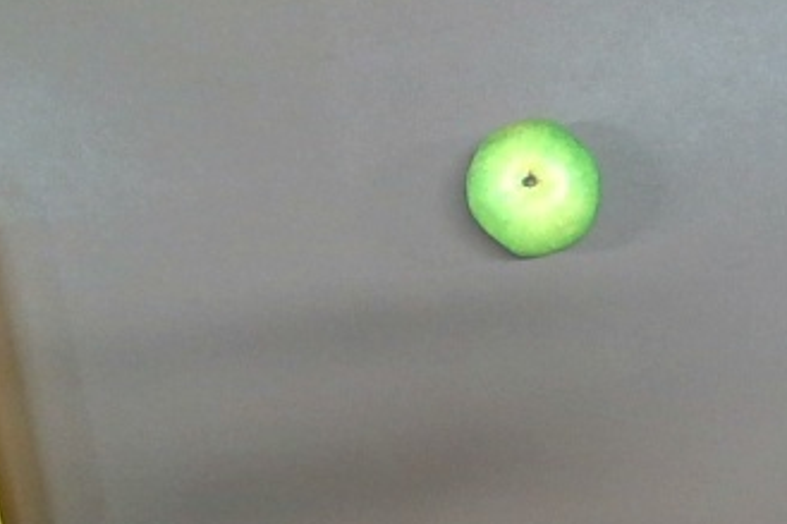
The apple at (x=534, y=180) has a width of seventy-four millimetres.
The picture puts the apple at (x=534, y=180) at a depth of five hundred fourteen millimetres.
